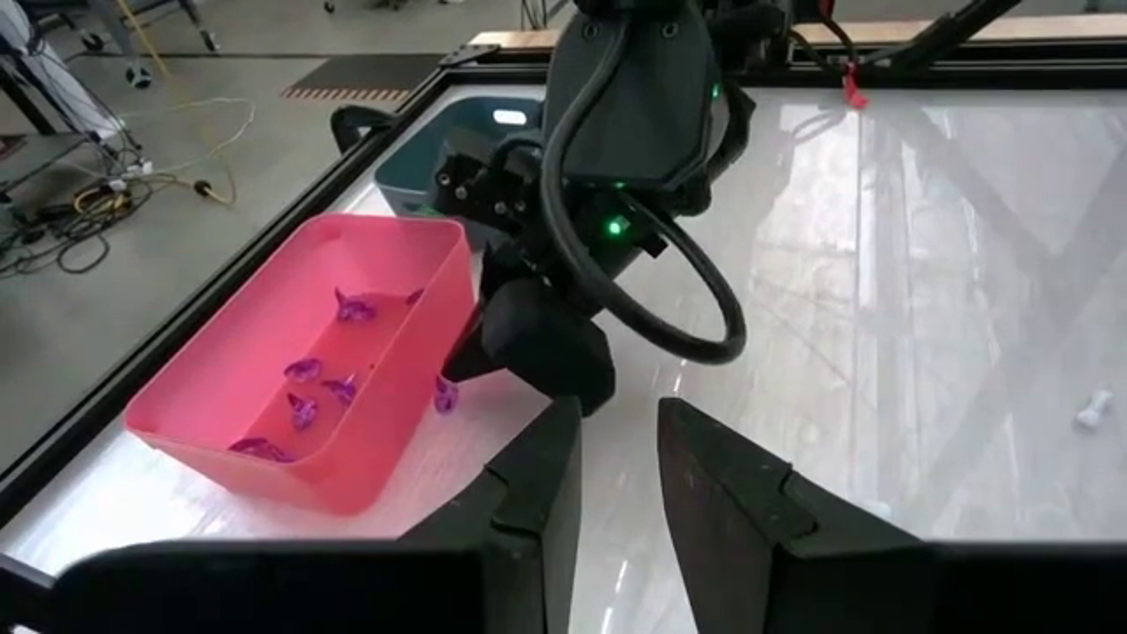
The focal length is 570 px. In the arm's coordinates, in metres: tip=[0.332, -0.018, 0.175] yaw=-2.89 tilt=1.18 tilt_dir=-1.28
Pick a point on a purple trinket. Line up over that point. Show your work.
Purple trinket: pixel (446, 395)
Going straight down, the gripper lands: below the image
Offset right in the image ≈ -0.103 m
Offset up in the image ≈ 0.161 m
Image right, in the arm's axes = (cos(yaw), sin(yaw)) = (cos(-2.89), sin(-2.89)) = (-0.969, -0.249)
Image up, in the arm's axes = (-sin(yaw), cos(yaw)) = (0.249, -0.969)
Move = offset right · image right + offset up · image up = -0.103 · (-0.969, -0.249) + 0.161 · (0.249, -0.969) = (0.140, -0.130) m
Goal = tip + move = (0.332, -0.018) + (0.140, -0.130) = (0.472, -0.148) m
Distance to move = √(0.140² + (-0.130)²) = 0.191 m
Lined up before the move (within 0.02 m)? 0.191 ≥ 0.02, so no
